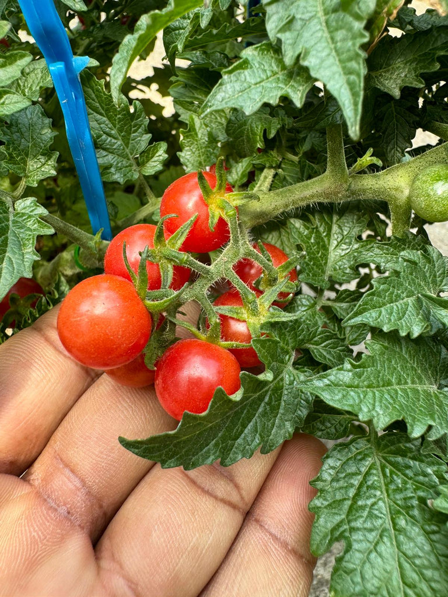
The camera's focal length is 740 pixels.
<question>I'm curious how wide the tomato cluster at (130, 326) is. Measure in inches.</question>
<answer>roughly 2.1 inches</answer>
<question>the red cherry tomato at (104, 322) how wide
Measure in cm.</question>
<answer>It measures about 2.1 centimetres.</answer>
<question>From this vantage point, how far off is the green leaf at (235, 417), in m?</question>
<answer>Maybe 0.174 metres.</answer>
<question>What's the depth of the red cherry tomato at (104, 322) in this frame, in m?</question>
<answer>Depth: 0.164 metres.</answer>
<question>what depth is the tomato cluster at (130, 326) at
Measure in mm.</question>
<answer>About 165 millimetres.</answer>
